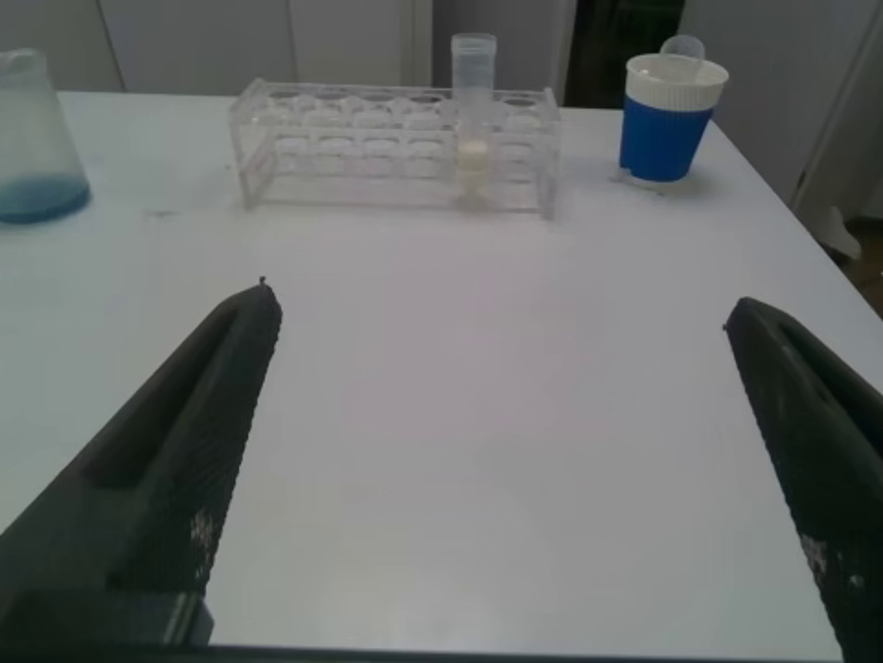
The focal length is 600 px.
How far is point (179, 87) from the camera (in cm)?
133.5
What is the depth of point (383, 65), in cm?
107.0
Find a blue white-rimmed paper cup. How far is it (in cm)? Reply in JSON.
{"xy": [668, 107], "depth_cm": 45.5}
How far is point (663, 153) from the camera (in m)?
0.48
